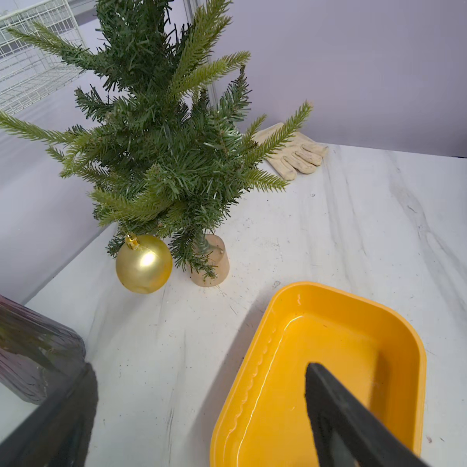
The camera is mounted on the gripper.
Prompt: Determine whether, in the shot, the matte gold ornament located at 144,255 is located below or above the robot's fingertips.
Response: Above.

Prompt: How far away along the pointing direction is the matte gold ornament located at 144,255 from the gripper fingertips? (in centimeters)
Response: 15.4 cm.

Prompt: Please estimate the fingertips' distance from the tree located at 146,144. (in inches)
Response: 9.6 in.

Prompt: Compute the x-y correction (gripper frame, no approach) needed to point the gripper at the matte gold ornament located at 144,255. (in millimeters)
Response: 58 mm to the left; 47 mm down.

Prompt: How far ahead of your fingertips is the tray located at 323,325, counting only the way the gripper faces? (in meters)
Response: 0.213 m.

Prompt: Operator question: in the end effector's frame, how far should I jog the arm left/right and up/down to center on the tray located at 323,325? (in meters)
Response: 0.169 m to the right; 0.193 m down.

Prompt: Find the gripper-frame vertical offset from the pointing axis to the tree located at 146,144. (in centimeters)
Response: 3.7 cm up.

